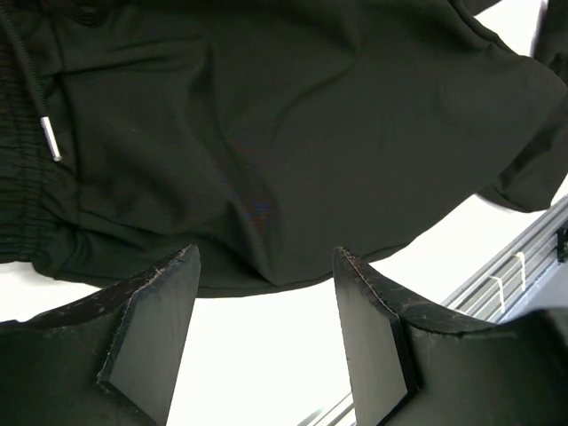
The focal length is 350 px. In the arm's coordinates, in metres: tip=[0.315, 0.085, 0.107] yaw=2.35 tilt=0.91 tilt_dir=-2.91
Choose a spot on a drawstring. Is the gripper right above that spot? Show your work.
Drawstring: at (36, 95)
Spot straight below the gripper: (203, 230)
Gap right in the picture ≈ -0.078 m
Gap up in the picture ≈ 0.070 m
Picture right, in the arm's axes = (cos(yaw), sin(yaw)) = (cos(2.35), sin(2.35)) = (-0.703, 0.711)
Picture up, in the arm's axes = (-sin(yaw), cos(yaw)) = (-0.711, -0.703)
Move = gap right × picture right + gap up × picture up = -0.078 × (-0.703, 0.711) + 0.070 × (-0.711, -0.703) = (0.005, -0.105) m
New position = tip + move = (0.315, 0.085) + (0.005, -0.105) = (0.320, -0.020) m
Length of the move = √(0.005² + (-0.105)²) = 0.105 m
Lined up (within 0.02 m)? 0.105 ≥ 0.02, so no
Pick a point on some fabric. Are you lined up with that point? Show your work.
Fabric: at (267, 133)
Spot straight below the gripper: (203, 230)
Gap right in the picture ≈ 0.054 m
Gap up in the picture ≈ 0.060 m
Picture right, in the arm's axes = (cos(yaw), sin(yaw)) = (cos(2.35), sin(2.35)) = (-0.703, 0.711)
Picture up, in the arm's axes = (-sin(yaw), cos(yaw)) = (-0.711, -0.703)
Move = gap right × picture right + gap up × picture up = 0.054 × (-0.703, 0.711) + 0.060 × (-0.711, -0.703) = (-0.081, -0.004) m
New position = tip + move = (0.315, 0.085) + (-0.081, -0.004) = (0.234, 0.081) m
Length of the move = √((-0.081)² + (-0.004)²) = 0.081 m
Lined up (within 0.02 m)? 0.081 ≥ 0.02, so no
